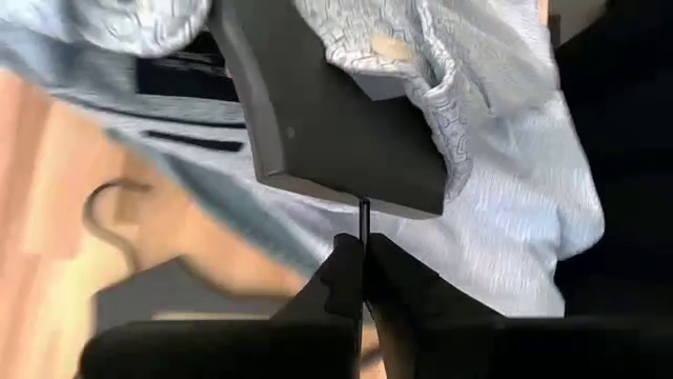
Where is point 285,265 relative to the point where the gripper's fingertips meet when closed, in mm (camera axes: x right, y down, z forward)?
(-51, 43, 169)

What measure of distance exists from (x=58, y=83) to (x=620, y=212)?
47.7 cm

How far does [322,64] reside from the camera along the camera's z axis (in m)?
0.096

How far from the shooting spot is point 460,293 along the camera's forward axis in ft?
0.221

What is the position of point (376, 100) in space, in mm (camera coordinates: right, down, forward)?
(13, -28, 107)

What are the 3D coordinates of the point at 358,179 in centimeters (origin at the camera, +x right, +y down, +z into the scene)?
(0.7, -0.3, 9.9)

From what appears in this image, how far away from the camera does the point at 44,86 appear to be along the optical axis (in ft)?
0.871

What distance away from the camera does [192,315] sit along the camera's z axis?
26.3 centimetres

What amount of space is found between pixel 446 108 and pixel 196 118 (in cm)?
23.2

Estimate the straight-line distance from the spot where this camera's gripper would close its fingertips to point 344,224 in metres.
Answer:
0.162

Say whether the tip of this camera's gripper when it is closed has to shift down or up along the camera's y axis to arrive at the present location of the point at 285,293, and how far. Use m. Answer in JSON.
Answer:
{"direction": "down", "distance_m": 0.065}

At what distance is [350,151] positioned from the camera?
98 millimetres

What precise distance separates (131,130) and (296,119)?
9.68 inches

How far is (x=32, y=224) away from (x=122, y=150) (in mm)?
87

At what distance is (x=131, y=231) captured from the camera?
0.883ft

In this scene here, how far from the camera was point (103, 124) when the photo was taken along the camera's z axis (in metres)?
0.278

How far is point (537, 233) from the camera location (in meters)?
0.271

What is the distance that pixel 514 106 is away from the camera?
0.861ft

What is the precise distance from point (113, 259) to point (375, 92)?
261 mm

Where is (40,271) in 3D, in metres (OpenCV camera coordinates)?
(-0.226, 0.062, 0.258)

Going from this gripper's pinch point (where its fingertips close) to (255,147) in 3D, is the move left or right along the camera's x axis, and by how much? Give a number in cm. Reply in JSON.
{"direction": "left", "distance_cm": 3.1}

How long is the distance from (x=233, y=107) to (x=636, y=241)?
1.153 feet
